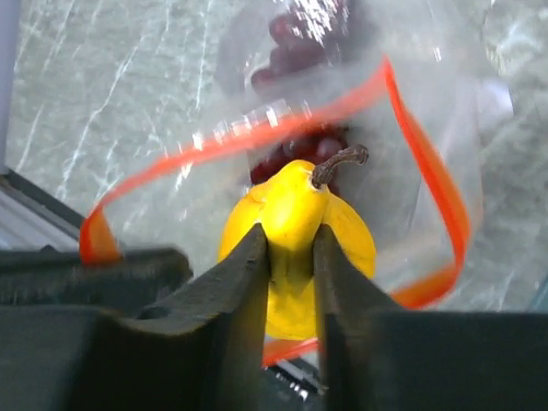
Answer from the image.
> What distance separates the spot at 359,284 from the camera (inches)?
About 3.6 inches.
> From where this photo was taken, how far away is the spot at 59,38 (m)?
About 0.480 meters.
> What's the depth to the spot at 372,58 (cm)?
About 30.0 centimeters.
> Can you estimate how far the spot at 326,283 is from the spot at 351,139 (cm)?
About 24.0 centimeters.
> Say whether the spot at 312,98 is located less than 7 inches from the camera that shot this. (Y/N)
N.
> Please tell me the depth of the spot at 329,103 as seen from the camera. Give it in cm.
About 32.2 centimeters.
